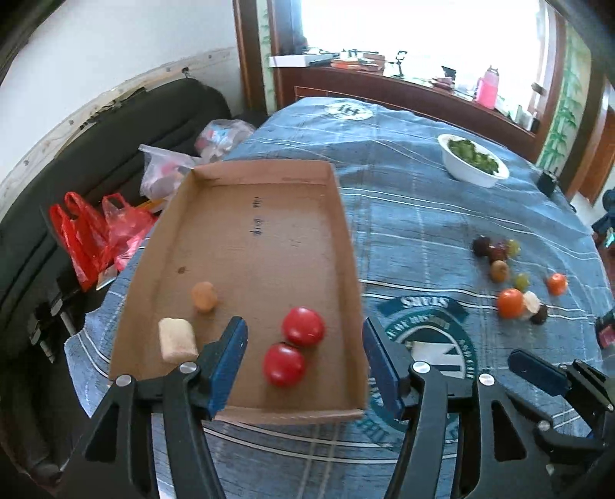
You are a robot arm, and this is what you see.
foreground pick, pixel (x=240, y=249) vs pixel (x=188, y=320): Pixel (x=188, y=320)
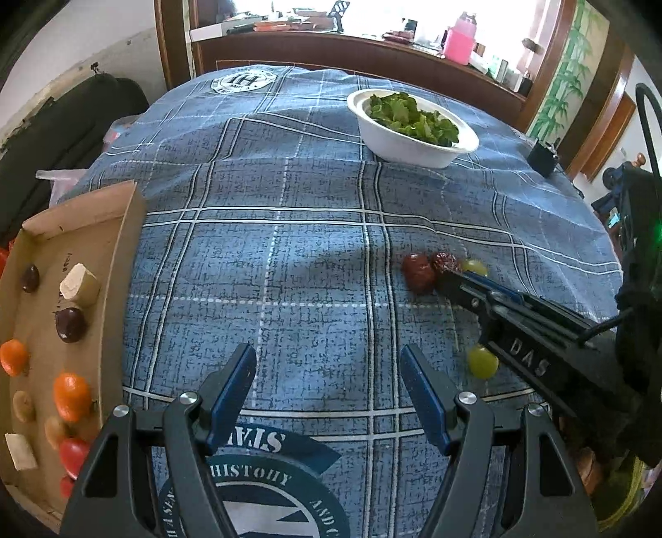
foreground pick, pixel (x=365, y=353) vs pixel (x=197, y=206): Pixel (x=365, y=353)
